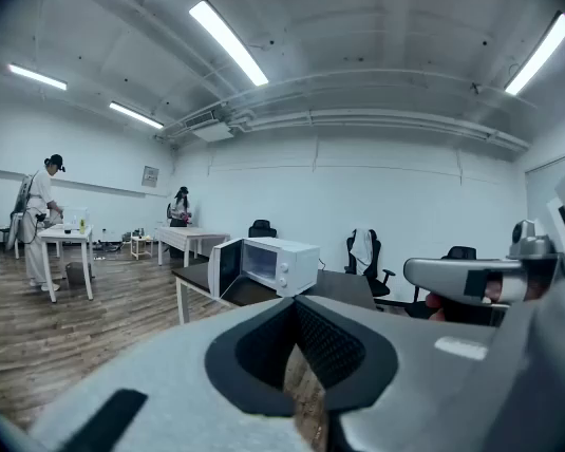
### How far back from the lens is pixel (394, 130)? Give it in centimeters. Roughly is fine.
201 cm

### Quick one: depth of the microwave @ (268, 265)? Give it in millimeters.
1073 mm

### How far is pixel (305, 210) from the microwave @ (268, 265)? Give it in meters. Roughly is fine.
1.69 m

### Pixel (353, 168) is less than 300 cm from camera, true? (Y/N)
Y

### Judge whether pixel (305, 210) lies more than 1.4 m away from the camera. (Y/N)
Y

